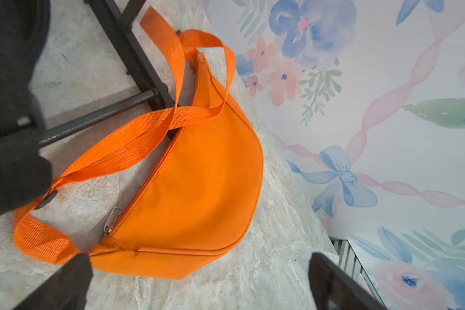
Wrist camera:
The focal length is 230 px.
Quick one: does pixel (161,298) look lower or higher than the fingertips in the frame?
lower

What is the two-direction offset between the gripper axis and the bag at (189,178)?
1.4 cm left, then 9.0 cm down

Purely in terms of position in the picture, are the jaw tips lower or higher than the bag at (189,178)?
lower

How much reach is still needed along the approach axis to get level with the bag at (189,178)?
17.0 cm

